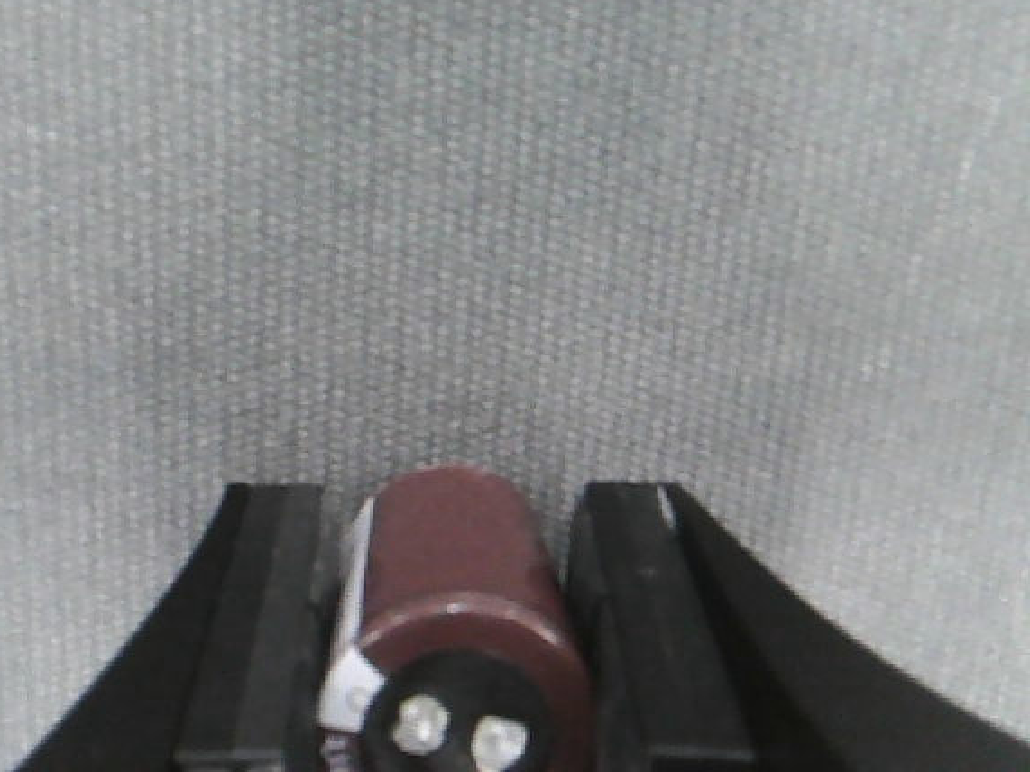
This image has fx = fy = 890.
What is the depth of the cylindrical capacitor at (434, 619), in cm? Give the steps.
Actual size ≈ 2.4 cm
Opposite edges: (338, 619), (567, 619)
Apparent size = 567 - 338 = 229 px
Depth = focal length * actual size / apparent size = 890 * 2.4 / 229 = 9.3 cm
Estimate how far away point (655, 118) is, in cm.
12.2
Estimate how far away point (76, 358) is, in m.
0.125
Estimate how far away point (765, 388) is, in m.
0.131
